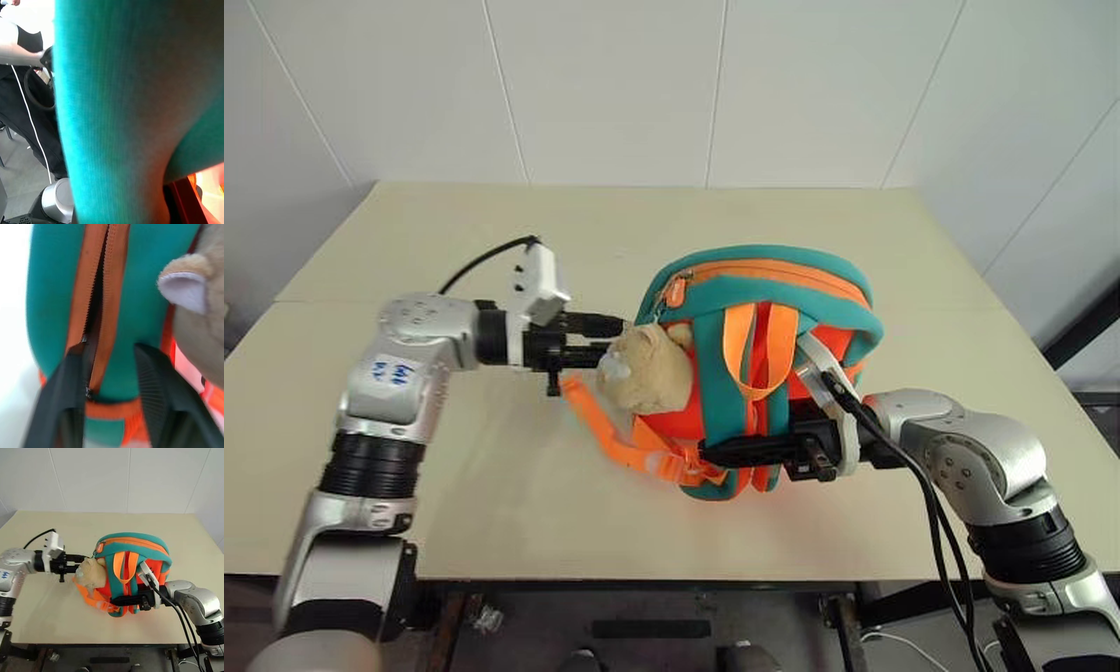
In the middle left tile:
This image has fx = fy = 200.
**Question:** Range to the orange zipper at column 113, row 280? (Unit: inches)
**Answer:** 3.2 inches

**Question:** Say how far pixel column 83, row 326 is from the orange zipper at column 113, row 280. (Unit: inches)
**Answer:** 1.1 inches

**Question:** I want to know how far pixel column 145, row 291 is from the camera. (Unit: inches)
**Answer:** 3.2 inches

